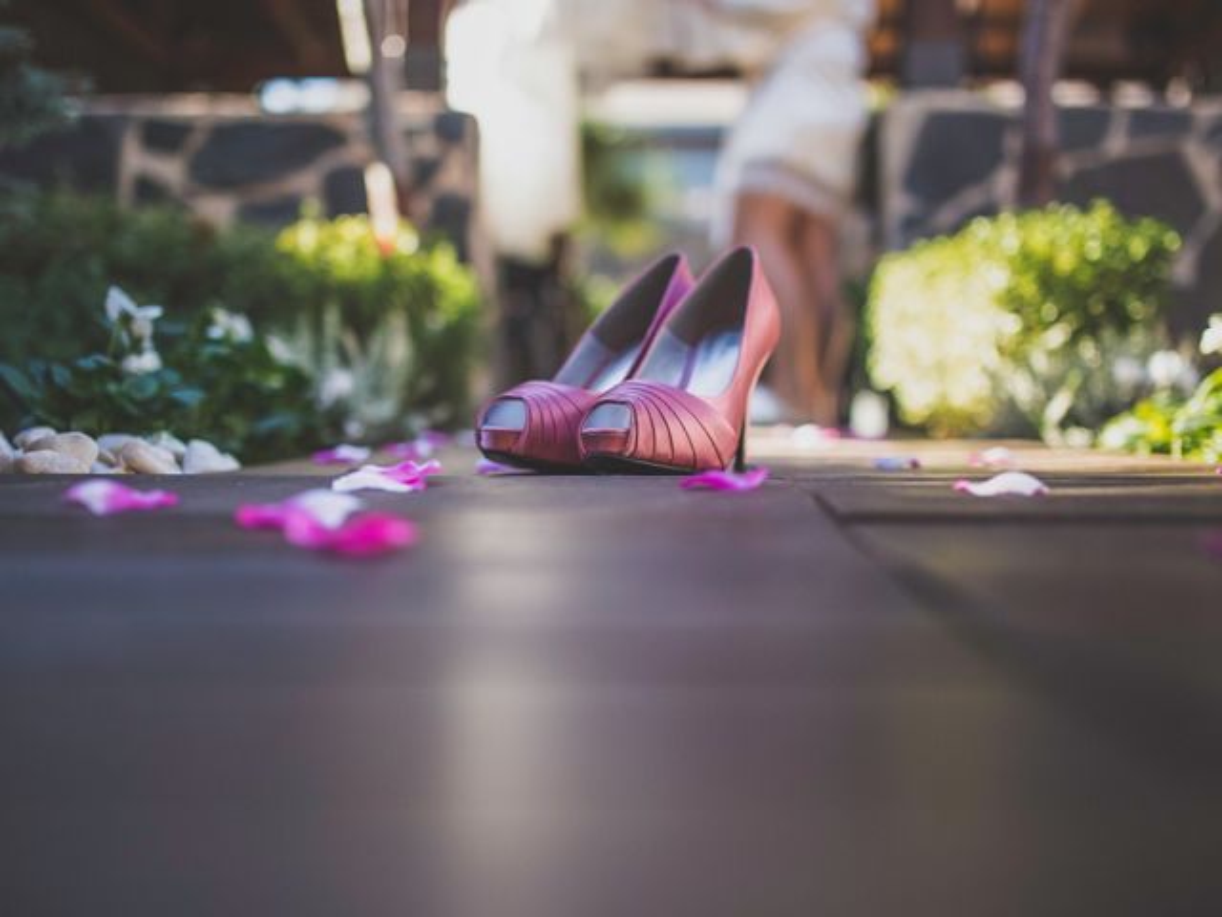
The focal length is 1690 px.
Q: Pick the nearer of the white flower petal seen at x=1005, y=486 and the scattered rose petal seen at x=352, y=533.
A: scattered rose petal
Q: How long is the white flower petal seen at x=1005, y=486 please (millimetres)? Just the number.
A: 54
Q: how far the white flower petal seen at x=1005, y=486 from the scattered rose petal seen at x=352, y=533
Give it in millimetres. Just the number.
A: 398
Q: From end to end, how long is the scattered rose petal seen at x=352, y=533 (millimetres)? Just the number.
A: 65
